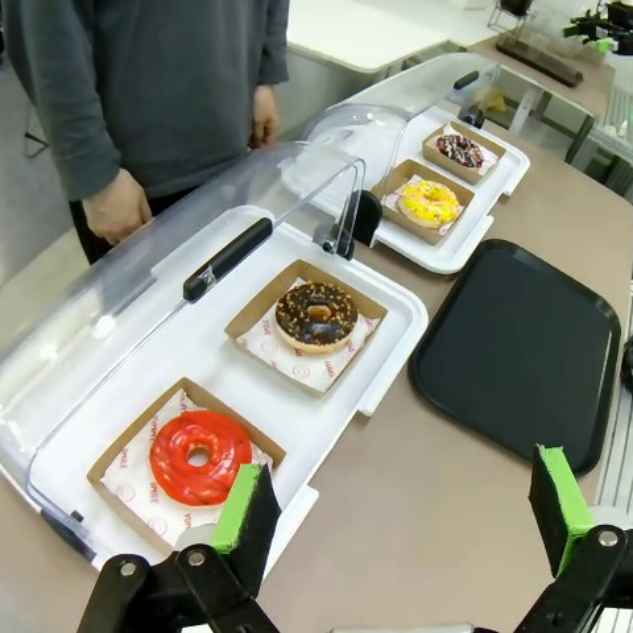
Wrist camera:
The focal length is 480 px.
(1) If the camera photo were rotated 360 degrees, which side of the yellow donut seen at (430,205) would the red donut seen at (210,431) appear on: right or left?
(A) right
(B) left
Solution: (B) left
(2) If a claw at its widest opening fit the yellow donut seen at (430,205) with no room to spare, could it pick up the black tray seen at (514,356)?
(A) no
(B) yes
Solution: (A) no
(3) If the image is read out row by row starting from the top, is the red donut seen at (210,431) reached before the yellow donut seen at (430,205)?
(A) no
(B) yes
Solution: (A) no
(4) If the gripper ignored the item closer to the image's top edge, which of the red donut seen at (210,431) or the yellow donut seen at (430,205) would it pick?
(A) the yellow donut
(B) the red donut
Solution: (B) the red donut
